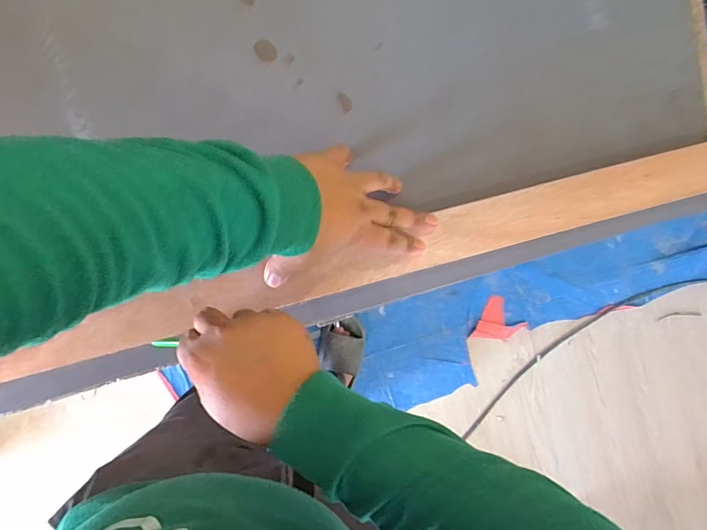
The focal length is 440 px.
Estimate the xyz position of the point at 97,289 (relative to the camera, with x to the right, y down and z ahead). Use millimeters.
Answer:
(-107, 10, 184)

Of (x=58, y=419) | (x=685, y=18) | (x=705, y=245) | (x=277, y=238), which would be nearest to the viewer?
(x=277, y=238)

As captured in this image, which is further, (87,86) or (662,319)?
(662,319)

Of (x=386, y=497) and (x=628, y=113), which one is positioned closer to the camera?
(x=386, y=497)

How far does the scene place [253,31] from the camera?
0.415 m

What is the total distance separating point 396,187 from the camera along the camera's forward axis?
16.89 inches

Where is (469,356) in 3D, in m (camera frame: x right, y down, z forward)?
(0.338, 0.267, 1.288)

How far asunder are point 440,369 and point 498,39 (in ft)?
3.250

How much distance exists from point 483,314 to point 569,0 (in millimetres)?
957

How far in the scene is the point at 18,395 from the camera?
410mm

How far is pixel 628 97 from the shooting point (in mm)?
468

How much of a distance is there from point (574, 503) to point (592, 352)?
1.253 metres

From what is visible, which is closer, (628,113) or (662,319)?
(628,113)

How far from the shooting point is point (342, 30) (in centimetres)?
42.6

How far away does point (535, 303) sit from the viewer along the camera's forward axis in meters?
1.292

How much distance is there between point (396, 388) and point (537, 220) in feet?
2.983

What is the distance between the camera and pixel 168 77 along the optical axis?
0.416 metres

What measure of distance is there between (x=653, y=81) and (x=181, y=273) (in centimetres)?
50.8

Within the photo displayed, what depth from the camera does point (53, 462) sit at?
3.863ft

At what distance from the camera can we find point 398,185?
43.1 cm

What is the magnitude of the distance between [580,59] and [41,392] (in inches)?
24.96

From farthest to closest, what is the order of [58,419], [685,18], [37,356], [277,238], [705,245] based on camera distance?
[705,245] → [58,419] → [685,18] → [37,356] → [277,238]

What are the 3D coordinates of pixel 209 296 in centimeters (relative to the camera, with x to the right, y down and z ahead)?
(-13.3, 2.9, 41.0)
